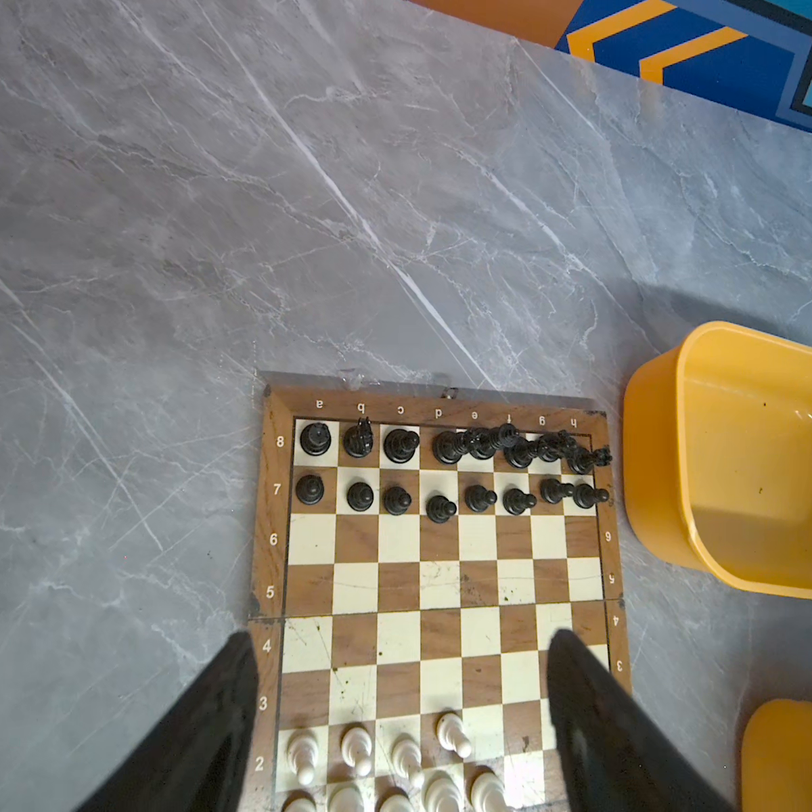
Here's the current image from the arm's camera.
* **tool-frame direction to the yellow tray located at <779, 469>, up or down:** Down
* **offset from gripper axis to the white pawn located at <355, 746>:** Left 2.4cm and down 16.8cm
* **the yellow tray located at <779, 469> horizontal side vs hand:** Right
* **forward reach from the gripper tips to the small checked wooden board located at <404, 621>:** 12.0cm
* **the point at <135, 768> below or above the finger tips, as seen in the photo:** Below
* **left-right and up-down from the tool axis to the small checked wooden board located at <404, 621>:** Right 0.2cm and down 13.8cm
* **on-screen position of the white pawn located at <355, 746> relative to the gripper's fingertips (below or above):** Below
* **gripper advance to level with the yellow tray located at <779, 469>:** 25.5cm
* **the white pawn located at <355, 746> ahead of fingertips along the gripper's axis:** 7.4cm
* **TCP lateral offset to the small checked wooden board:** Right 0.2cm
